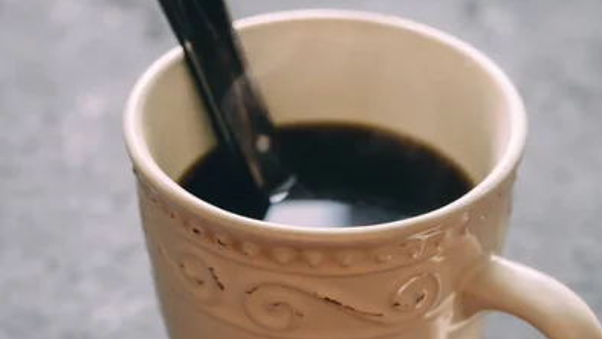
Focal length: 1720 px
(1) Please, the length of the mug rim at column 304, row 231?
(A) 86 mm
(B) 432 mm
(C) 147 mm
(D) 252 mm
Solution: A
(2) Could you figure out which of the ceramic mug at column 358, row 295 and the black coffee at column 343, row 177 is farther away?
(A) the ceramic mug
(B) the black coffee
Solution: B
(3) How far does the mug rim at column 304, row 231 lie from the point of view of this shot?
(A) 1107 mm
(B) 620 mm
(C) 1979 mm
(D) 347 mm
Solution: D
